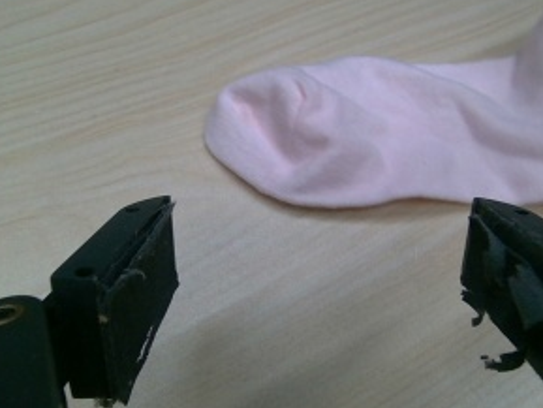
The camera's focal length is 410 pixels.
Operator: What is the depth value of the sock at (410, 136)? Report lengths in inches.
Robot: The sock at (410, 136) has a depth from the camera of 6.3 inches.
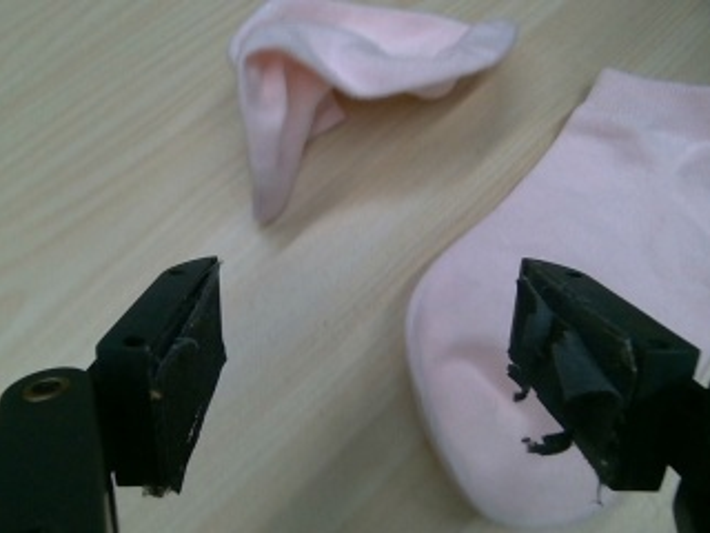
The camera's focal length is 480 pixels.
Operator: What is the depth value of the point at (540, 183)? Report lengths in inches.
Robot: The point at (540, 183) has a depth from the camera of 7.2 inches.
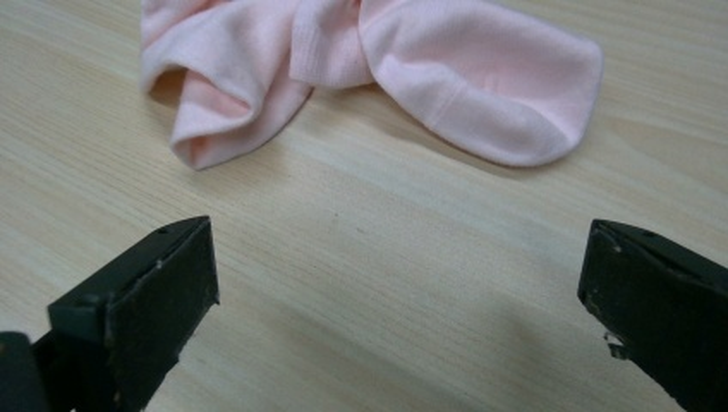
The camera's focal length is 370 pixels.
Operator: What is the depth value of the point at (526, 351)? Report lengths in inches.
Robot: The point at (526, 351) has a depth from the camera of 4.3 inches.
